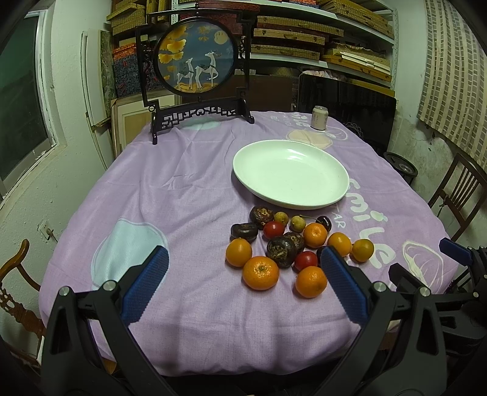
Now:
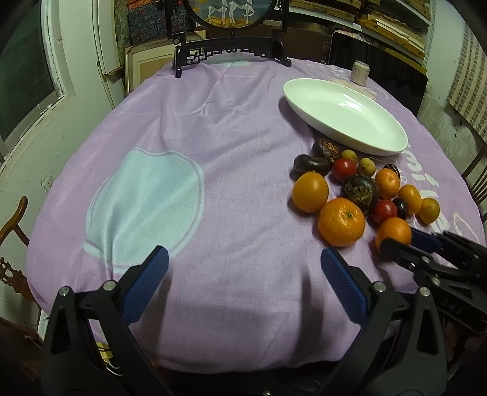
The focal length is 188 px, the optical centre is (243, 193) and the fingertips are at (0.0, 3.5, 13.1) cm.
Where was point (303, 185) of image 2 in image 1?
[232, 248]
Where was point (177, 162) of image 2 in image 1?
[151, 232]
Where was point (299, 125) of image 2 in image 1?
[245, 193]
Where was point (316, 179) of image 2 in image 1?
[241, 244]
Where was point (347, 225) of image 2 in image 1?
[259, 277]
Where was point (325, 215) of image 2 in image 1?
[245, 269]
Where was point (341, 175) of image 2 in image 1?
[269, 236]
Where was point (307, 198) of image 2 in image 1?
[235, 257]
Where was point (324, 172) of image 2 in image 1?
[251, 236]
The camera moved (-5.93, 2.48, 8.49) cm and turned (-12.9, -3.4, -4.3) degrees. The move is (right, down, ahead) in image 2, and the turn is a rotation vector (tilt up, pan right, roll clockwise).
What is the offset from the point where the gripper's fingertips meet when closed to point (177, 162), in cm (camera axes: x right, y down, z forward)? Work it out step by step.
Match in image 1: (151, 232)
Lens distortion: too large to triangulate
Estimated depth ≈ 20.5 cm
Right of the camera ≈ -7.6 cm
Down from the camera ≈ -3.5 cm
Offset = (right, down, depth) - fingertips = (-7.6, -3.5, 20.5) - (0.0, 3.5, 13.1) = (-7.6, -7.0, 7.4) cm
Would closing now pinch that exact spot? no
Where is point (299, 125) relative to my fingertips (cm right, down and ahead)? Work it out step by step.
Match in image 1: (245, 193)
Lens distortion: too large to triangulate
Estimated depth ≈ 27.1 cm
Right of the camera ≈ 8.7 cm
Down from the camera ≈ -10.6 cm
Offset = (right, down, depth) - fingertips = (8.7, -10.6, 27.1) - (0.0, 3.5, 13.1) = (8.7, -14.1, 14.0) cm
Would closing now pinch that exact spot? no
